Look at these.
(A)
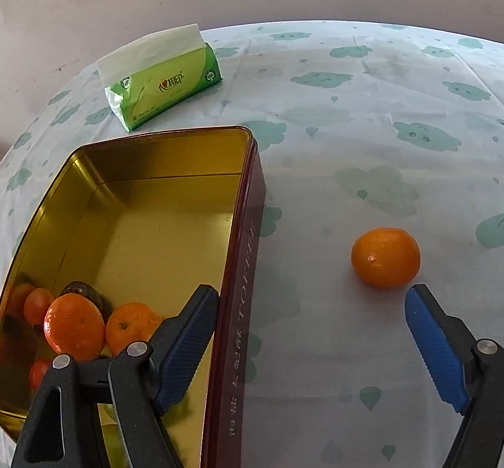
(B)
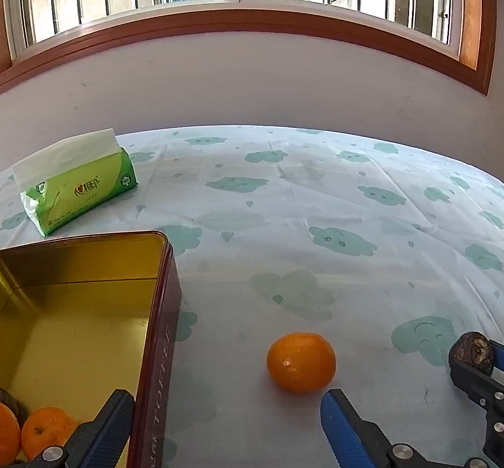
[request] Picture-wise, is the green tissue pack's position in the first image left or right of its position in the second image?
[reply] right
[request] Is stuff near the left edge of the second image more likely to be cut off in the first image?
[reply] no
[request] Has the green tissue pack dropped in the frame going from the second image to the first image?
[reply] no
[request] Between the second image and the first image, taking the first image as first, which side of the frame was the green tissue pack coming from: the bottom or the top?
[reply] the top
